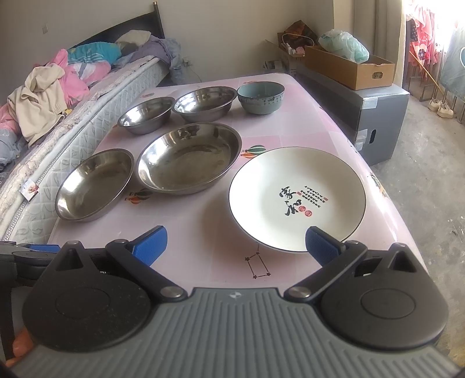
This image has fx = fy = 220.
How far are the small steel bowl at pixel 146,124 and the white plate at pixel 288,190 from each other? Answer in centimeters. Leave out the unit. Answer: 37.4
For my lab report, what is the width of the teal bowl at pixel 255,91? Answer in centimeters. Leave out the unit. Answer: 10.1
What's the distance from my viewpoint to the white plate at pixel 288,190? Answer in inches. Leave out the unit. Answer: 12.0
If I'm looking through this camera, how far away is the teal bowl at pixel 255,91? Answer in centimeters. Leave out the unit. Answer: 52.5
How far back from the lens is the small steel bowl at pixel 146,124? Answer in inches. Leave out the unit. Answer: 19.0
